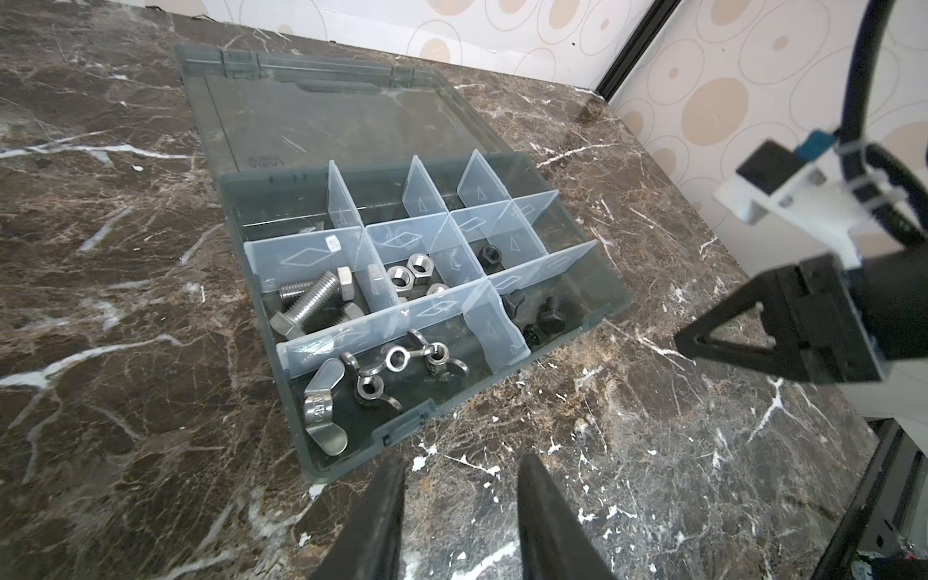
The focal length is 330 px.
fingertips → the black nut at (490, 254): 25.6 cm
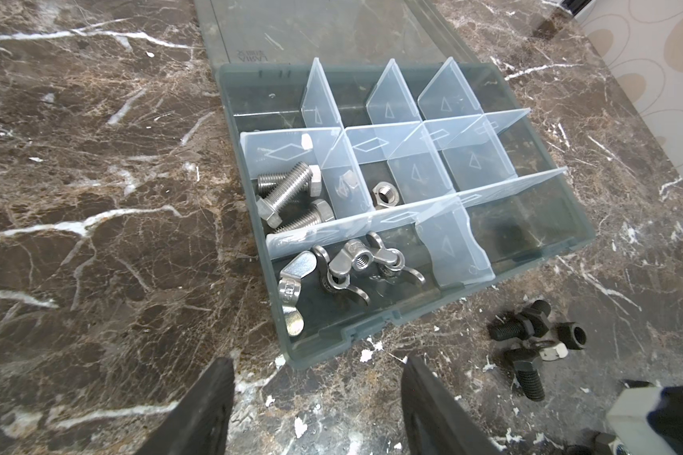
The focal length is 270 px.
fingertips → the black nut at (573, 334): 29.9 cm
